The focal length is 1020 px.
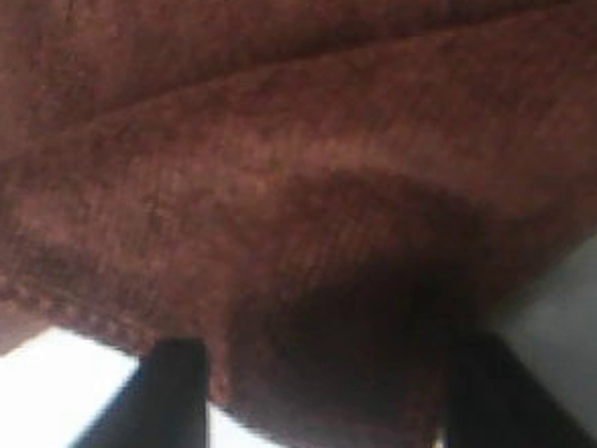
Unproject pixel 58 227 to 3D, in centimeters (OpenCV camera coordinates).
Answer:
(-3.7, 0.0, 15.7)

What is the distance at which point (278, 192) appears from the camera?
0.435 ft

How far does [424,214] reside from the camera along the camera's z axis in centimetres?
12.2

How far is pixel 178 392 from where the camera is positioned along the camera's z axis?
104 millimetres

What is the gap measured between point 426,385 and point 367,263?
0.055 ft

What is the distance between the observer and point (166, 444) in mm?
97

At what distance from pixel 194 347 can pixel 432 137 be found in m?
0.04

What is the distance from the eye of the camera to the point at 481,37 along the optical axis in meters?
0.11

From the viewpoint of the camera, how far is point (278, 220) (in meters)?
0.13

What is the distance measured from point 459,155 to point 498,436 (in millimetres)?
33

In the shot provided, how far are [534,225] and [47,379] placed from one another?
105mm

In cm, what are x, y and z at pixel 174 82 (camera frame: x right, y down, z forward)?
(-1.8, -2.0, 14.5)

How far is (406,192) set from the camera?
122mm

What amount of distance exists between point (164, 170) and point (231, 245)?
0.01 meters

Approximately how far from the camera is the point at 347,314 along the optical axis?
13.2 cm

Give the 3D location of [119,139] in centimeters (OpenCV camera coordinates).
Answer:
(-2.6, -1.2, 14.7)

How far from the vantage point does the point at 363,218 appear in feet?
0.42
